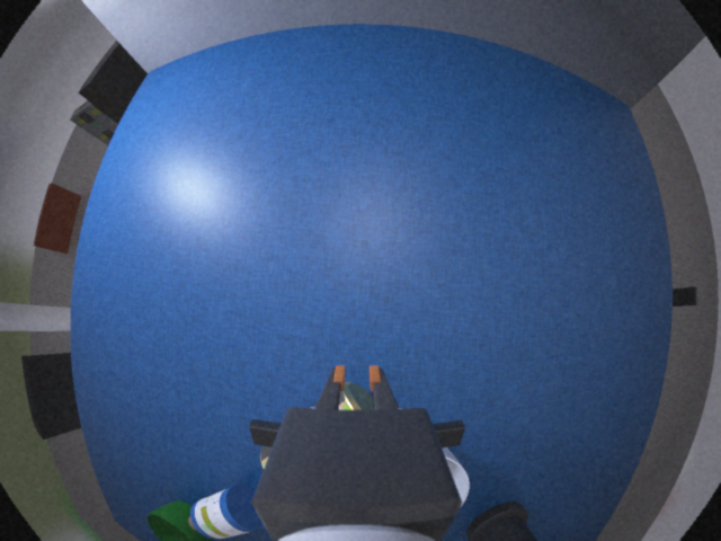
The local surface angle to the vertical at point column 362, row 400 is 1°.
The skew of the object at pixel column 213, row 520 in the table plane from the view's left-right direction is 39°.
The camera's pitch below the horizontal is 82°.
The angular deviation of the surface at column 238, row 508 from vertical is 0°.
